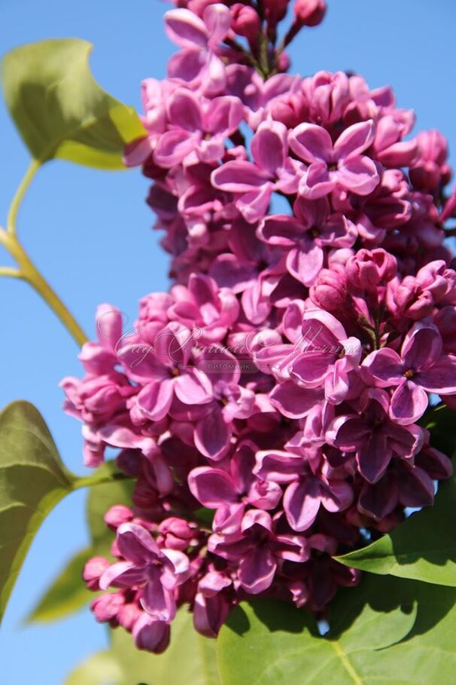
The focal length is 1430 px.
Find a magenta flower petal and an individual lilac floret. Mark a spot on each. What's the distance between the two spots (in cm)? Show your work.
Magenta flower petal: at (239, 176), depth ≈ 30.2 cm
Individual lilac floret: at (147, 571), depth ≈ 29.6 cm
Difference in the image plane ≈ 8.4 cm
Depth difference = 30.2 − 29.6 = 0.6 cm
Distance = √(difference in the image plane² + depth difference²) = √(8.4² + 0.6²) = 8.4 cm
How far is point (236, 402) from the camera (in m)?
0.290
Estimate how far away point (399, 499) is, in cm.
28.5
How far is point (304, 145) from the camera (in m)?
0.296
